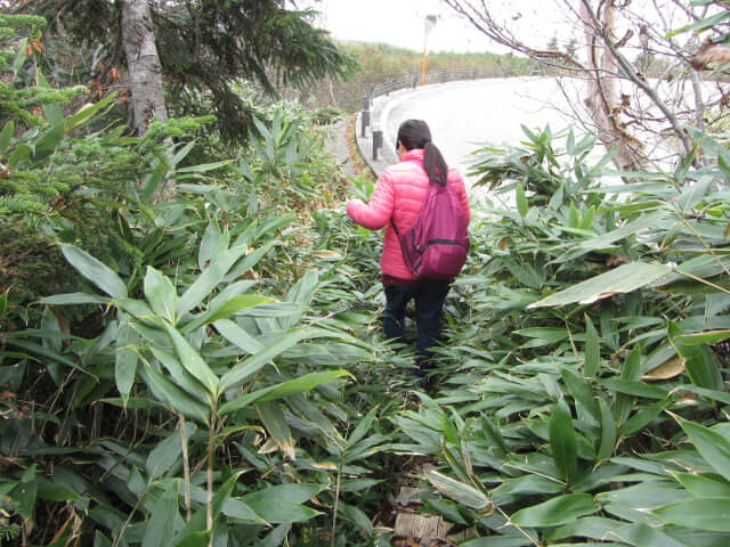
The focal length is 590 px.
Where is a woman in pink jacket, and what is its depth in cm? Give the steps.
Location: (404, 213)
Endpoints: (408, 120), (418, 375)
Size in pixels = √((418 − 408)² + (375 − 120)²) = 255 px
Real size ≈ 109.5 cm
Depth = focal length × real size / size in pixels = 590 × 109.5 / 255 = 253.4 cm
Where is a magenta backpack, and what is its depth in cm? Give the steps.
Location: (436, 236)
Endpoints: (429, 278), (446, 184)
Size in pixels = √((446 − 429)² + (278 − 184)²) = 96 px
Real size ≈ 40.2 cm
Depth = focal length × real size / size in pixels = 590 × 40.2 / 96 = 247.1 cm
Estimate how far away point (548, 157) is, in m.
2.32
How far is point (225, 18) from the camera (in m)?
3.02
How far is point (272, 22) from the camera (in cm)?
281.8
